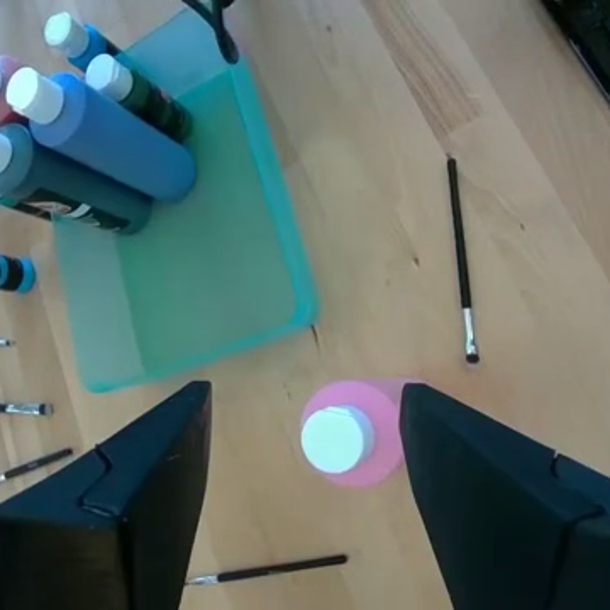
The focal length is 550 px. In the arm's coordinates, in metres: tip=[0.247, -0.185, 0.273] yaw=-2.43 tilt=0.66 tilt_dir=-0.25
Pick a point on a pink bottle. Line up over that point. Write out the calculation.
Pink bottle: at (348, 436)
Where the gripper would land: (445, 407)
Offset right in the picture ≈ -0.023 m
Offset up in the picture ≈ -0.012 m
Picture right, in the arm's axes = (cos(yaw), sin(yaw)) = (cos(-2.43), sin(-2.43)) = (-0.757, -0.653)
Picture up, in the arm's axes = (-sin(yaw), cos(yaw)) = (0.653, -0.757)
Move = offset right * picture right + offset up * picture up = -0.023 * (-0.757, -0.653) + (-0.012) * (0.653, -0.757) = (0.010, 0.024) m
Target = tip + move = (0.247, -0.185) + (0.010, 0.024) = (0.257, -0.161) m
Distance to move = sqrt(0.010^2 + 0.024^2) = 0.026 m
Lined up before moving (within 0.02 m)? 0.026 >= 0.02, so no
